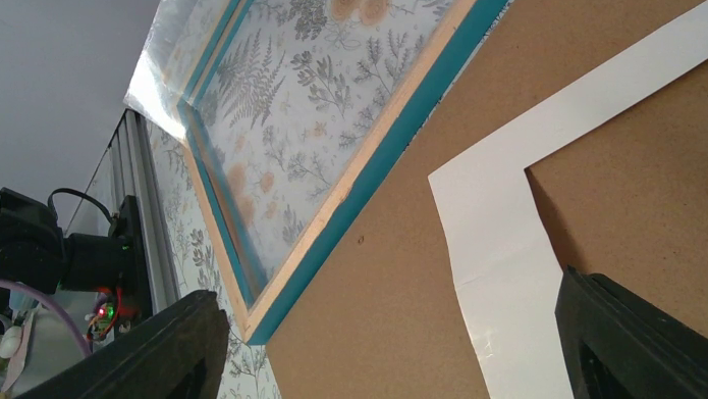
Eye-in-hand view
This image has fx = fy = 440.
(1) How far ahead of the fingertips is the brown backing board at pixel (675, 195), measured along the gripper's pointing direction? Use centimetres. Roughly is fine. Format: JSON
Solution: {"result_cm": 7}
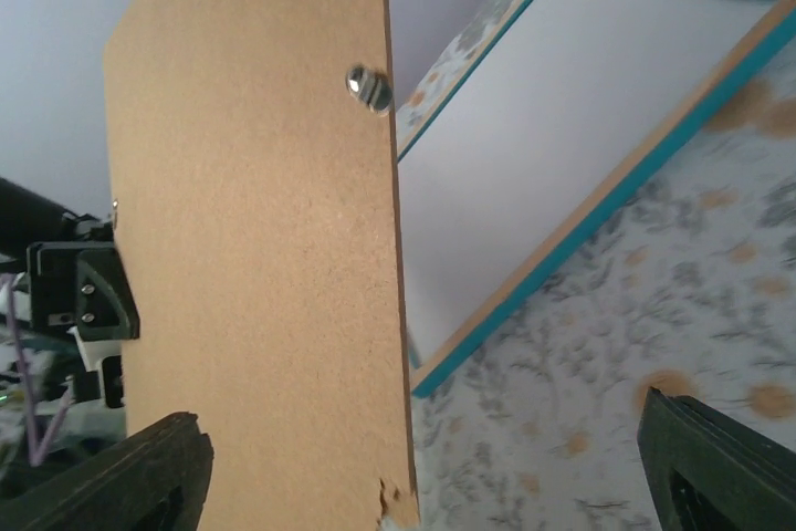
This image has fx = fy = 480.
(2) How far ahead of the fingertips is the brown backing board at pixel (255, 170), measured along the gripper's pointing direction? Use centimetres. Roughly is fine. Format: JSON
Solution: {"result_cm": 10}
